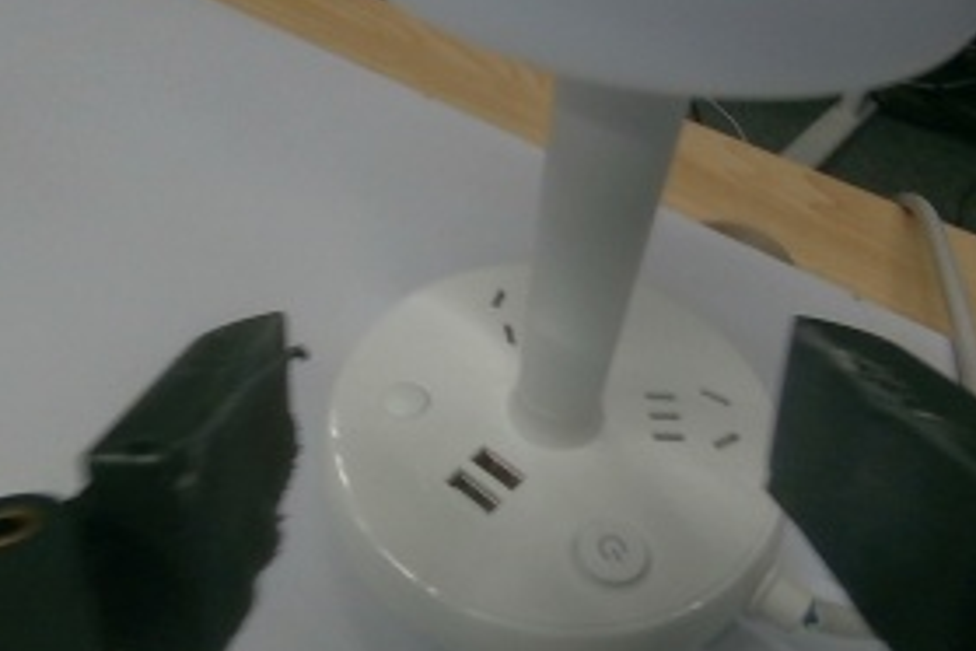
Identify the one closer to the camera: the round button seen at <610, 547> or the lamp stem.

The lamp stem

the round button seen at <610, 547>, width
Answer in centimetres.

Approximately 1.6 centimetres

